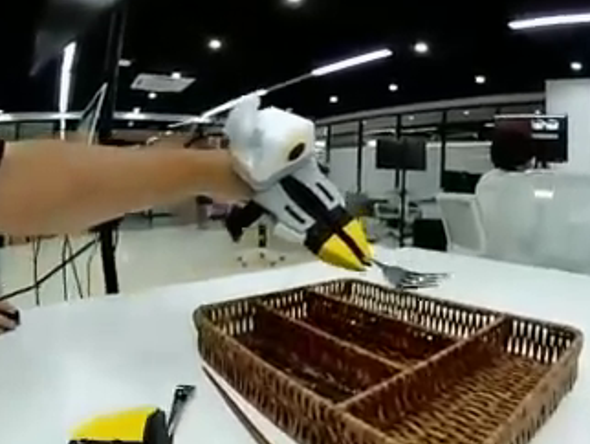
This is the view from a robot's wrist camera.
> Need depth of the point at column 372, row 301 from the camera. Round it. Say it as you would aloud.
fifty-two centimetres
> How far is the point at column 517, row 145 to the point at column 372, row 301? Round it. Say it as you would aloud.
two hundred eighty-seven centimetres
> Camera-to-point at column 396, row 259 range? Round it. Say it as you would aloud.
ninety-seven centimetres
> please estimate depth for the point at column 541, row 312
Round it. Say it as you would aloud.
fifty-one centimetres
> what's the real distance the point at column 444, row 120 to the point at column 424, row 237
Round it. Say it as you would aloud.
two hundred thirteen centimetres
